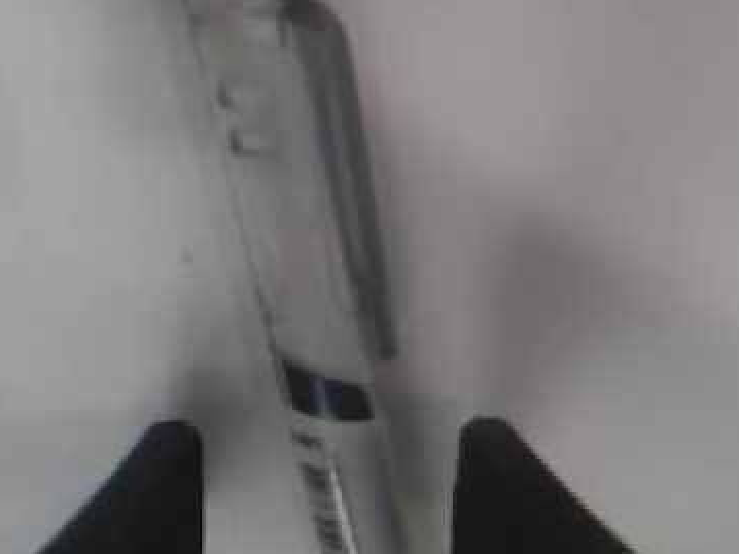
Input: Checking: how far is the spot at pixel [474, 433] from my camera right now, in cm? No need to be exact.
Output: 12 centimetres
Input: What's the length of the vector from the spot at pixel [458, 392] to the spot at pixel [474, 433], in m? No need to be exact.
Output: 0.01 metres
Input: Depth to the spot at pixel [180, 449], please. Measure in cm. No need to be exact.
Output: 11 centimetres
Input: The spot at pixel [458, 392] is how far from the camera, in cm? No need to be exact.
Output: 12 centimetres
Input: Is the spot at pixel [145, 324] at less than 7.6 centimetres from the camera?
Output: nope
